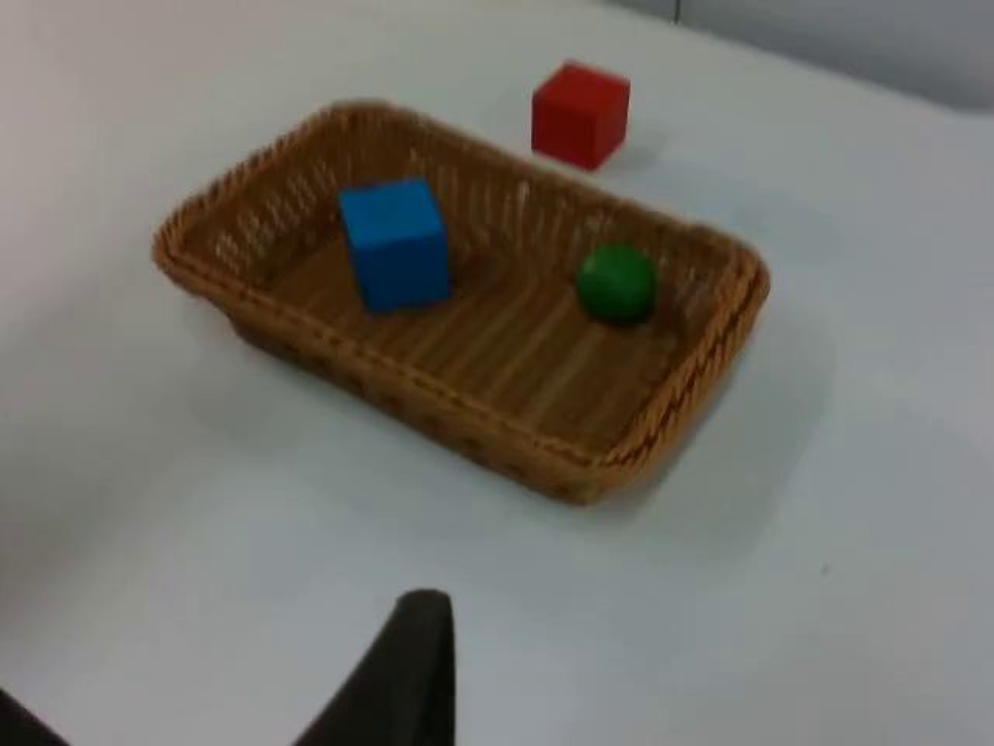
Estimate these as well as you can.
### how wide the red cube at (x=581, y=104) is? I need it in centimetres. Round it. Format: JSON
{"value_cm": 7}

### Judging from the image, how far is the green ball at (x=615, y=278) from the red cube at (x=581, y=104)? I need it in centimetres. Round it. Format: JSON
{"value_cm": 17}

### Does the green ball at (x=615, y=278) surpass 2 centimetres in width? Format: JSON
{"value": true}

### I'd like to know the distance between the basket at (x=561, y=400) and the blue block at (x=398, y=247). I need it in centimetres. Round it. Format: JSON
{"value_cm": 12}

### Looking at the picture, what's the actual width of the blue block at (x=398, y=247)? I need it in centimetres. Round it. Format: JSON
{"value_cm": 5}

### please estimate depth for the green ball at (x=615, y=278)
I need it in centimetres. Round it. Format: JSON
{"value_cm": 51}

